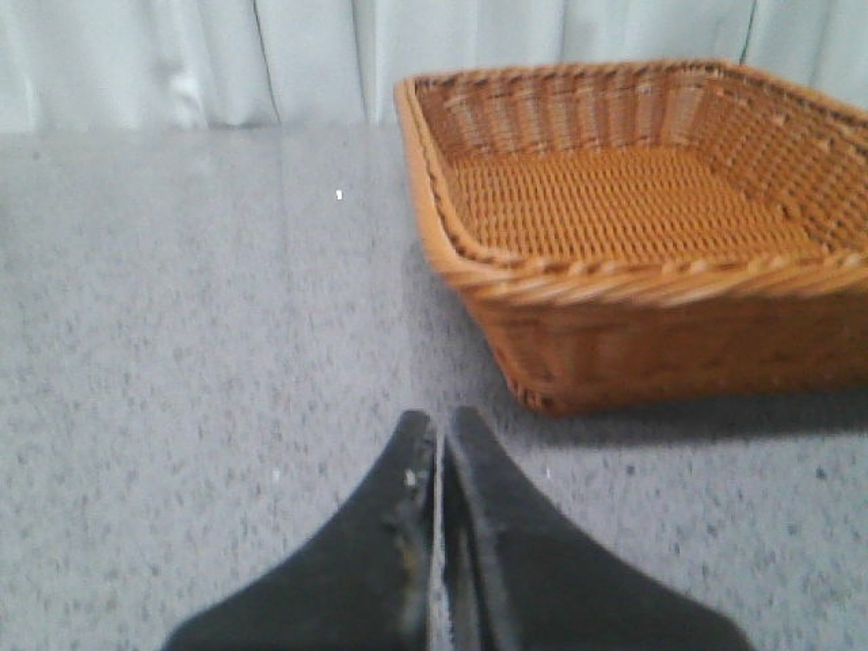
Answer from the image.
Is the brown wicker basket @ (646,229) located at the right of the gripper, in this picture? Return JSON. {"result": true}
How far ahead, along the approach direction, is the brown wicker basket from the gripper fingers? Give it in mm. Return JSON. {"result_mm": 250}
